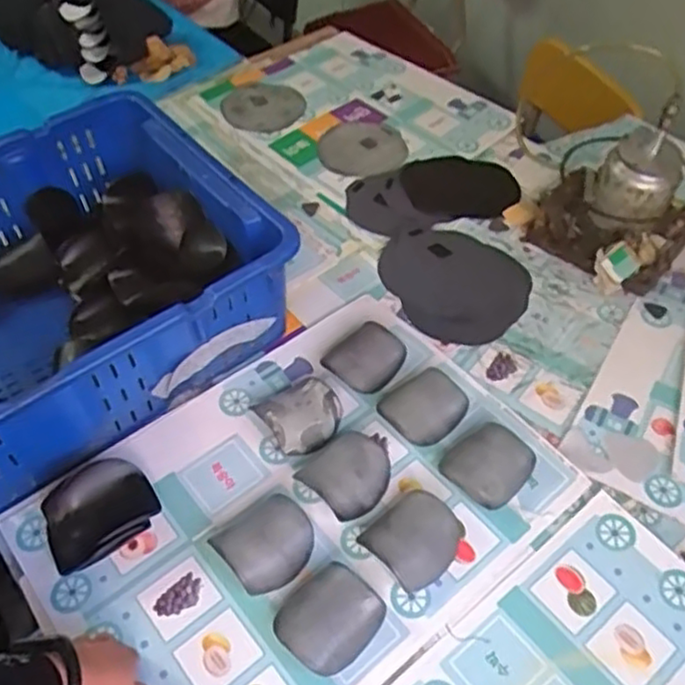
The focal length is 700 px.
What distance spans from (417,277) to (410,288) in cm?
1.9

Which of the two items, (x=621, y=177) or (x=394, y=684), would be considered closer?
(x=394, y=684)

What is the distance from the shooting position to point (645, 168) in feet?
3.206

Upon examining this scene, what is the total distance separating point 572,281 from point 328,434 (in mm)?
459

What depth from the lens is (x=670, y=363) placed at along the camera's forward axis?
927 mm

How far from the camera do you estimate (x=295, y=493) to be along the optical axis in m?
0.793

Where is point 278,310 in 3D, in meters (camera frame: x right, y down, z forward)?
(-0.081, -0.041, 0.894)

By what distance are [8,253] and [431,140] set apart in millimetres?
734

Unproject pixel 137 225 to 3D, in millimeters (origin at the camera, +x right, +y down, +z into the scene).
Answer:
(-284, -163, 976)

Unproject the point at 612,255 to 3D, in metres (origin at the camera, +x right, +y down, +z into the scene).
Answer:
(0.380, -0.123, 0.982)

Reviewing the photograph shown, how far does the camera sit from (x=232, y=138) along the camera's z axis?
126.7cm

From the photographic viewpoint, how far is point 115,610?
727 millimetres

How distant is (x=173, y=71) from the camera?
1.451 metres

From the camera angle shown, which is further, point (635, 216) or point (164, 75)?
point (164, 75)

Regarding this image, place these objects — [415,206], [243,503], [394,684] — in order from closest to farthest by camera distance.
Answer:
[394,684] < [243,503] < [415,206]

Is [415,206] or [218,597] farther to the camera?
[415,206]

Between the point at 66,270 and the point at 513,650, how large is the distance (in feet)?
2.492

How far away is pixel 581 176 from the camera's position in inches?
45.65

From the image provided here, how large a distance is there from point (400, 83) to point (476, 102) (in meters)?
0.160

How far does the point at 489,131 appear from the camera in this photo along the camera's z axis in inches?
50.75

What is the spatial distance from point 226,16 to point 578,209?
1462 mm

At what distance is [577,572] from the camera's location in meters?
0.742

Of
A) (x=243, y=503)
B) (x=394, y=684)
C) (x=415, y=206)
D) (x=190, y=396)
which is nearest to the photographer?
(x=394, y=684)
